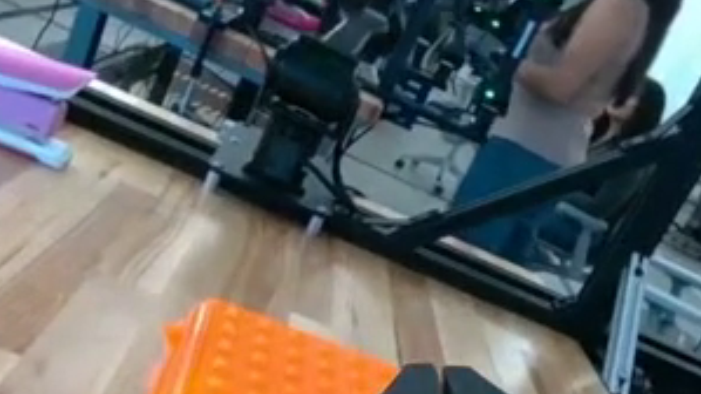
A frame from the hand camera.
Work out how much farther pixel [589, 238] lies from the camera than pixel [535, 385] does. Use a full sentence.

Along the optical axis, pixel [589, 238] lies beyond pixel [535, 385] by 8.1 inches.

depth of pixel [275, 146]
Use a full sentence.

Pixel [275, 146] has a depth from the camera of 29.7 inches.

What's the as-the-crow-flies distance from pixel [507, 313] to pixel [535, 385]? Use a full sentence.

Between pixel [507, 313] and pixel [535, 385], the distance is 6.2 inches.

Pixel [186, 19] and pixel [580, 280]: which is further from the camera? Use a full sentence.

For pixel [186, 19] versus pixel [580, 280], the deeper object is pixel [186, 19].

